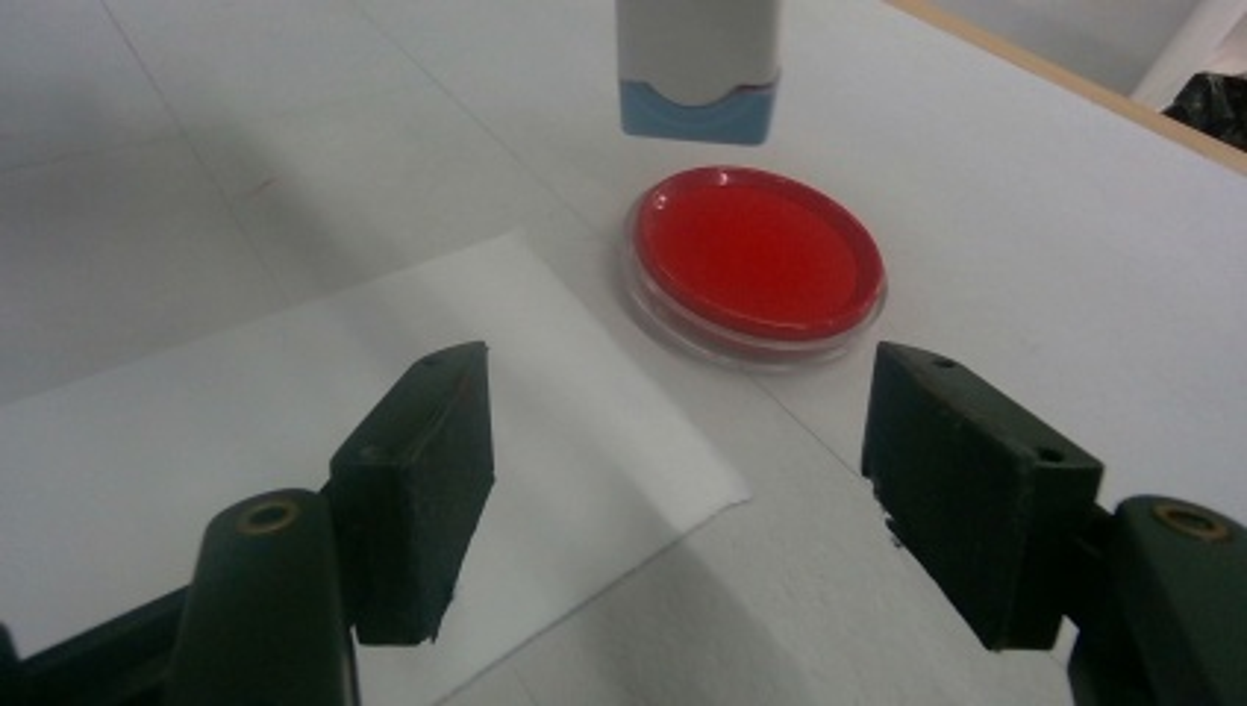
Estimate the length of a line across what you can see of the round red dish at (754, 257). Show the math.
Actual size ≈ 7.4 cm
Opposite edges: (633, 263), (880, 263)
Size in the image = 880 − 633 = 247 px
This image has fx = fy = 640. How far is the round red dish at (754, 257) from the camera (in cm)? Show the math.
Distance from the camera = focal length × actual size / size in the image = 640 × 7.4 / 247 = 19.2 cm
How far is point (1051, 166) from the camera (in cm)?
27.8
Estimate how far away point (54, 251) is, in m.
0.171
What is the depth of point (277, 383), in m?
0.152
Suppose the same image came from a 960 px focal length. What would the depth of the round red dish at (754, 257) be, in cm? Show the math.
Distance from the camera = focal length × actual size / size in the image = 960 × 7.4 / 247 = 28.8 cm
